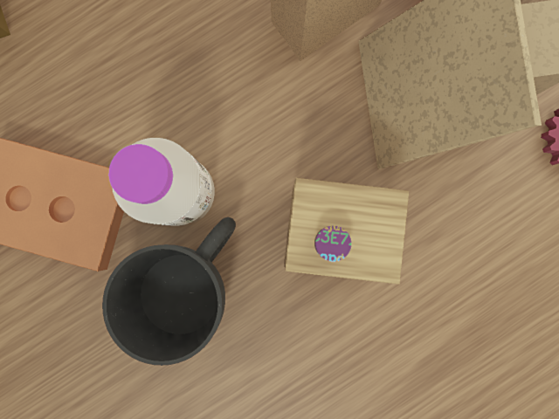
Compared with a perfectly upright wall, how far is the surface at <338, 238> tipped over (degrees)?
About 90°
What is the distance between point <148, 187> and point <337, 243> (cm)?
About 10.3 cm
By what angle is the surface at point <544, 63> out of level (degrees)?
About 0°
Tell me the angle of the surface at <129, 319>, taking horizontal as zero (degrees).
About 84°
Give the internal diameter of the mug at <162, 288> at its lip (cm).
About 6.7 cm
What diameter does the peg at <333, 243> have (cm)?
About 1.9 cm
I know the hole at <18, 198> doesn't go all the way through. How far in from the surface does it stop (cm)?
About 0.5 cm
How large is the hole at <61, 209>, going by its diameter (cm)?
About 1.8 cm
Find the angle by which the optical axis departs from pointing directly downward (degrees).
About 3°
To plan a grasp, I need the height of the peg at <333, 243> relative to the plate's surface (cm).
About 1.2 cm
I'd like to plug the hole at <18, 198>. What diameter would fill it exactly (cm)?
About 1.8 cm
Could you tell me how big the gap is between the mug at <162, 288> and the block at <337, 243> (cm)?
About 3.4 cm
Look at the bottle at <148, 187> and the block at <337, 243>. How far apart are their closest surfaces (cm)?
About 5.5 cm
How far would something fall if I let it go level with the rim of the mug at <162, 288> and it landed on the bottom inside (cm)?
About 5.4 cm
